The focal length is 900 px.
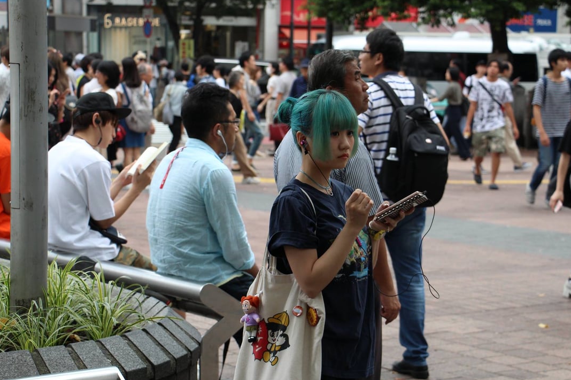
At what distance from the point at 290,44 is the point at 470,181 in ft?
105

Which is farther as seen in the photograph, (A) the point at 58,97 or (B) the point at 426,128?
(A) the point at 58,97

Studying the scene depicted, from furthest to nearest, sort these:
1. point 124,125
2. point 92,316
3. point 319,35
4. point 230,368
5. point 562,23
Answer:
point 562,23 > point 319,35 > point 124,125 > point 230,368 > point 92,316

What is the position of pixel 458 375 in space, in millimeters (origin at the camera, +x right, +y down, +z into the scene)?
(1012, 1089, 5241)

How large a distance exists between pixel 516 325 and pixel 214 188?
2.98m

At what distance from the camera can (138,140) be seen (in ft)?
40.4

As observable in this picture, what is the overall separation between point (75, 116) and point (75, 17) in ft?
124

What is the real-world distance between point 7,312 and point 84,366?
27.9 inches

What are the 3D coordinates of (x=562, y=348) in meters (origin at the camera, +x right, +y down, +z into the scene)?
(1.81, 1.03, 5.83)

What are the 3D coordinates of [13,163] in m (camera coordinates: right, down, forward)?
(-1.06, -0.10, 3.52)

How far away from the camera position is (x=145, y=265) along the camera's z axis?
5235mm

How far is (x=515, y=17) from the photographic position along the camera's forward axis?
82.7ft

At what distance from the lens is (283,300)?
3004 mm

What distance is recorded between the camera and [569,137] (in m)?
7.15

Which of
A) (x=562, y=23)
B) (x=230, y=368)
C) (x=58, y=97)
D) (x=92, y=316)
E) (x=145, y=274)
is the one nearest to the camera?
(x=92, y=316)

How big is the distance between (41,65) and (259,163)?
545 inches

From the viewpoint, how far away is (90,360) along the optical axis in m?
3.05

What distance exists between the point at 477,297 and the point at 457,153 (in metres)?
13.4

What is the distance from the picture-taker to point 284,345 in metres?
2.95

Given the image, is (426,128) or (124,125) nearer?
(426,128)

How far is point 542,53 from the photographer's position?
2570 centimetres

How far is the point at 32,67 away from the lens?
3.51 metres

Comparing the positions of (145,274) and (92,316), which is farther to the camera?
(145,274)
